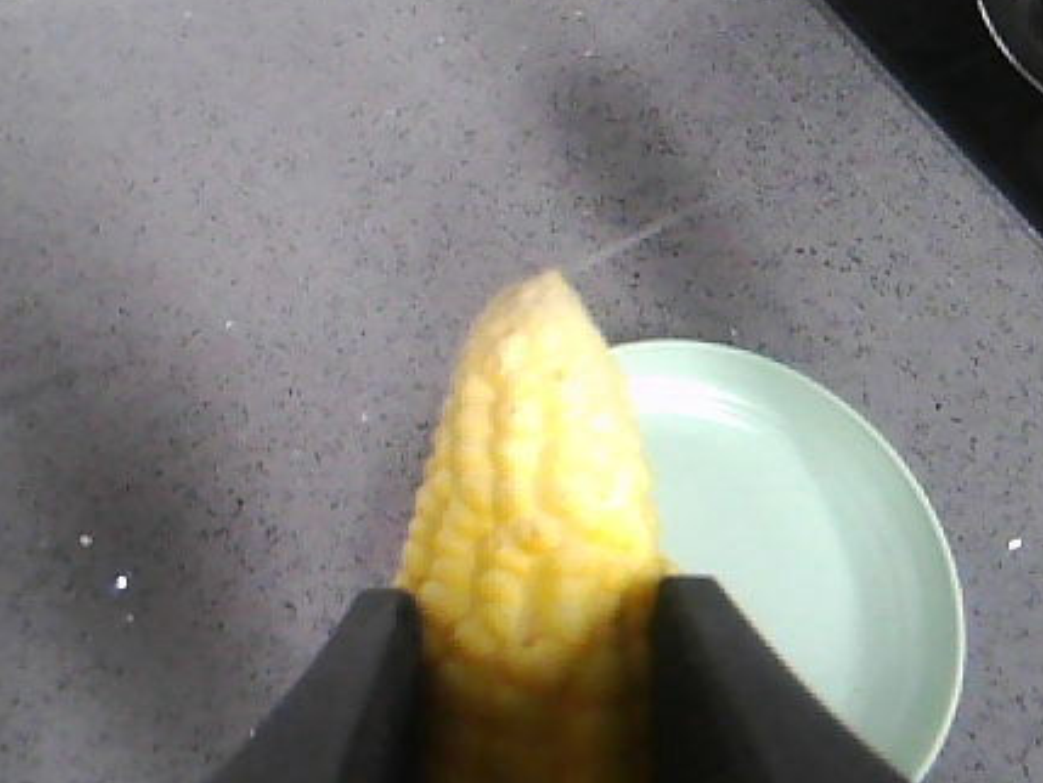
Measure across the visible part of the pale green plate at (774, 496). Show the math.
True span ≈ 17.3 cm
Edges: (616, 348), (961, 670)
Span in pixels = sqrt((961 - 616)^2 + (670 - 348)^2) = 472 px
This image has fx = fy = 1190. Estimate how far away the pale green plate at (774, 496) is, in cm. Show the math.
Distance = focal length * true span / span in pixels = 1190 * 17.3 / 472 = 43.6 cm
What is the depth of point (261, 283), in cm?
49.1
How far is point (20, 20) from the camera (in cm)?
53.4
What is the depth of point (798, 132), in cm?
57.4
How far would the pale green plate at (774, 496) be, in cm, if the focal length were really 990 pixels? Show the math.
Distance = focal length * true span / span in pixels = 990 * 17.3 / 472 = 36.3 cm
